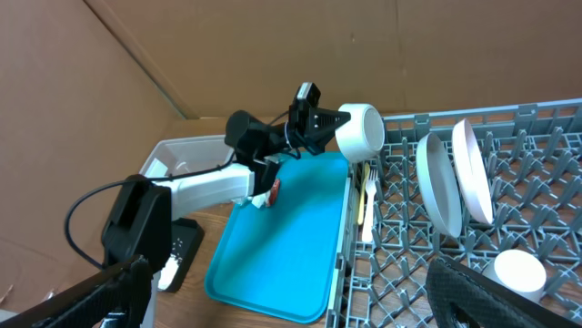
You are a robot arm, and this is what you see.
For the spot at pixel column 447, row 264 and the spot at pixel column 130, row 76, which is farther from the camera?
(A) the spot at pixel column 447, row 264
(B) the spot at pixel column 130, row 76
(B) the spot at pixel column 130, row 76
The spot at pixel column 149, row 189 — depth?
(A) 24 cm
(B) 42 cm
(B) 42 cm
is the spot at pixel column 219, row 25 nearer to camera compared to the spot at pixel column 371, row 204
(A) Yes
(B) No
(B) No
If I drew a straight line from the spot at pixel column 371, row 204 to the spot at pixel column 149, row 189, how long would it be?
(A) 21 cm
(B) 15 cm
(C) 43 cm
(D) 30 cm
(C) 43 cm
